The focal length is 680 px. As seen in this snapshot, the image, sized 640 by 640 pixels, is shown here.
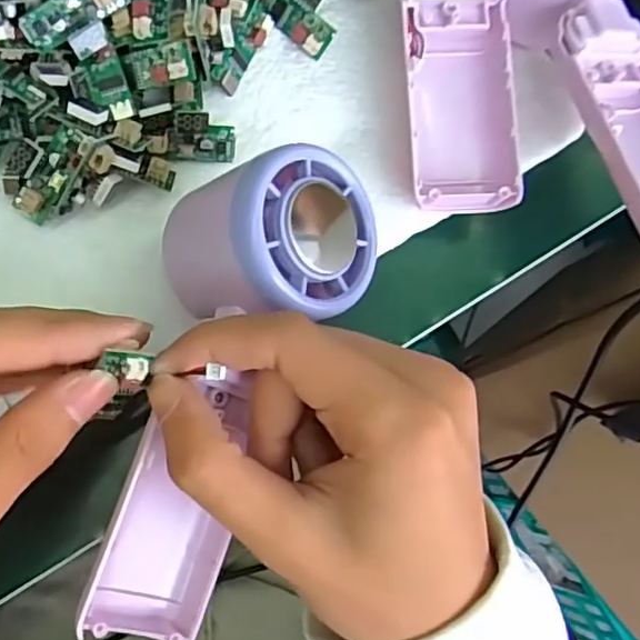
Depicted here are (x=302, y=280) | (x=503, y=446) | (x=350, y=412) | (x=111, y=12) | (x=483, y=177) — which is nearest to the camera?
(x=350, y=412)

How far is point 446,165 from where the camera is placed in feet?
0.903

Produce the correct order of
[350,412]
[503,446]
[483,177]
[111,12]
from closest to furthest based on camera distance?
[350,412]
[111,12]
[483,177]
[503,446]

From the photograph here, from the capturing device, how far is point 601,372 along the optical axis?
43.5 centimetres

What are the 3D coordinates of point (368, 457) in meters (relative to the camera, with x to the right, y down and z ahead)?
(0.012, 0.036, 0.182)

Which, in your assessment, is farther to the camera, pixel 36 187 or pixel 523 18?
pixel 523 18

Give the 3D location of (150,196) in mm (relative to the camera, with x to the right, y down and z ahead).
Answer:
(-69, -50, 268)

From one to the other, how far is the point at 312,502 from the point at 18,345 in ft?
0.305

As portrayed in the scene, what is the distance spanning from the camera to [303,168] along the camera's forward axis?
0.218 metres

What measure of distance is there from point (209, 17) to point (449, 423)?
171 mm

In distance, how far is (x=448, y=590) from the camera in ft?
0.656

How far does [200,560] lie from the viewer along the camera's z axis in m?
0.226

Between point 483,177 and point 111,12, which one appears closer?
point 111,12

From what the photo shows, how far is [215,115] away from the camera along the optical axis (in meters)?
0.282

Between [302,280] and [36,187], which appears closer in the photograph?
[302,280]

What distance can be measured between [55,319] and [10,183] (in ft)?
0.327

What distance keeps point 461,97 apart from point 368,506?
0.175 meters

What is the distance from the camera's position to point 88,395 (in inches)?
7.45

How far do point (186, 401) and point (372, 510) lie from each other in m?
0.060

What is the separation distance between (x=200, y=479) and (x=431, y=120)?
0.172 metres

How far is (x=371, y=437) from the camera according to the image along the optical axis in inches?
7.09

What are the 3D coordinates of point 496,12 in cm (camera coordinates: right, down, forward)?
(7.0, -12.5, 29.0)

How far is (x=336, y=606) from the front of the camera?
19.9 cm
